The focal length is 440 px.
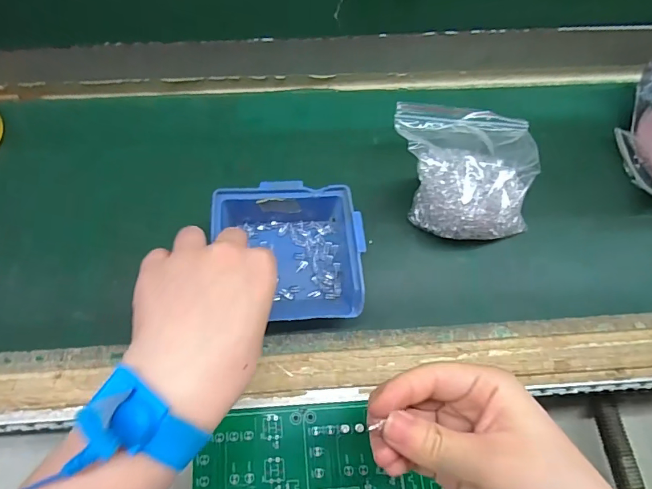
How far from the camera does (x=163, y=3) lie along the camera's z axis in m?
1.89

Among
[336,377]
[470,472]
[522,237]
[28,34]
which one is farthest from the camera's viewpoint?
[28,34]

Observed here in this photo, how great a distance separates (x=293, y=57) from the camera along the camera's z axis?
1.248 feet

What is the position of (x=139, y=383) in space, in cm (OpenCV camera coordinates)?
(-7.9, 5.9, 17.9)

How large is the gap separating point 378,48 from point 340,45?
0.03 metres

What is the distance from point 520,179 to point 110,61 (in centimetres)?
33.8

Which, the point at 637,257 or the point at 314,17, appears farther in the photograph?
the point at 314,17

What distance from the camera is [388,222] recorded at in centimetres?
36.9

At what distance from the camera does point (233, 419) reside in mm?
302

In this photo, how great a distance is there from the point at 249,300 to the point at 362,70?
26.8 centimetres

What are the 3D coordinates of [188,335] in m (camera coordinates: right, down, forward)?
(-0.064, 0.042, 0.198)

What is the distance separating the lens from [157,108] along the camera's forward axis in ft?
1.26

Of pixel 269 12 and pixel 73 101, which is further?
pixel 269 12

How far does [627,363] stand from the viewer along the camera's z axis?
337mm

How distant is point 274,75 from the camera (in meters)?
0.40

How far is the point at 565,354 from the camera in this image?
13.14 inches

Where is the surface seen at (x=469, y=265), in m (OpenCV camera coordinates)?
(0.116, 0.017, 0.366)

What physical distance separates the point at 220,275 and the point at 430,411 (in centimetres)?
14.0

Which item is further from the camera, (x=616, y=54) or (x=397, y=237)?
(x=616, y=54)

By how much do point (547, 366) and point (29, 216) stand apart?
16.38 inches

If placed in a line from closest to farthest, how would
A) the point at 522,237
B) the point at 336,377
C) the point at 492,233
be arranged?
1. the point at 336,377
2. the point at 492,233
3. the point at 522,237

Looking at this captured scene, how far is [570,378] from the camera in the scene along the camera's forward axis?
333 mm
